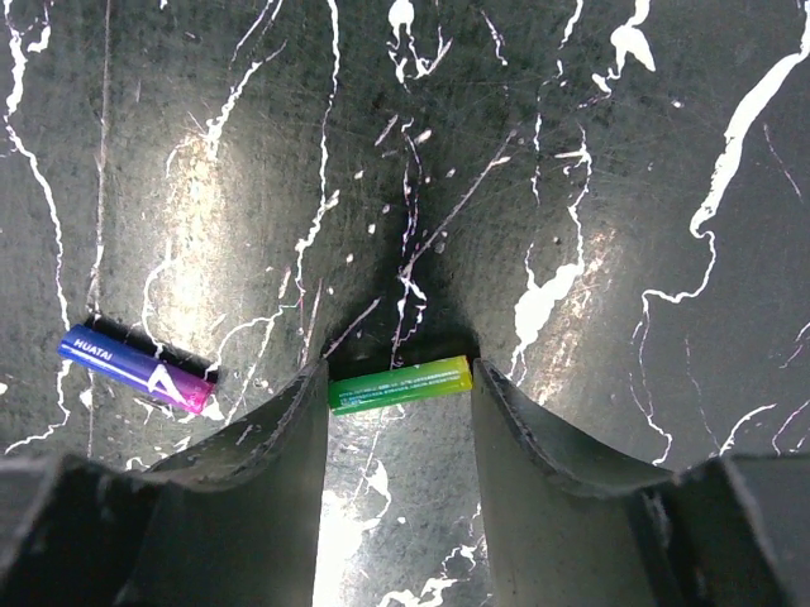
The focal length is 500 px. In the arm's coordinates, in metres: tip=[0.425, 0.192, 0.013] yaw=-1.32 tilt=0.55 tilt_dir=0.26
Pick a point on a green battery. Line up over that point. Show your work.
Green battery: at (448, 376)
Going straight down, the gripper lands at: (404, 373)
Gap right in the image ≈ 0.013 m
Gap up in the image ≈ 0.000 m
Image right, in the arm's axes = (cos(yaw), sin(yaw)) = (cos(-1.32), sin(-1.32)) = (0.248, -0.969)
Image up, in the arm's axes = (-sin(yaw), cos(yaw)) = (0.969, 0.248)
Move = gap right * image right + gap up * image up = 0.013 * (0.248, -0.969) + 0.000 * (0.969, 0.248) = (0.003, -0.013) m
Target = tip + move = (0.425, 0.192) + (0.003, -0.013) = (0.428, 0.179) m
Distance to move = sqrt(0.003^2 + (-0.013)^2) = 0.013 m
Already lined up (within 0.02 m)? 0.013 < 0.02, so yes
